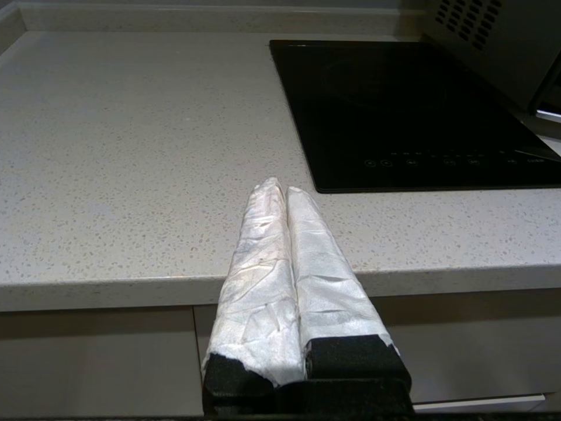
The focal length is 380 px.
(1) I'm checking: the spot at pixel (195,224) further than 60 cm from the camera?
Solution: no
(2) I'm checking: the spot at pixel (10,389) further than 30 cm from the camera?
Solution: yes
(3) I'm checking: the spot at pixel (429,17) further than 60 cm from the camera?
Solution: yes
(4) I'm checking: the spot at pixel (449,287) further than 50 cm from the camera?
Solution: no
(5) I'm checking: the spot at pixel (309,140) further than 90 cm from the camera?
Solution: no
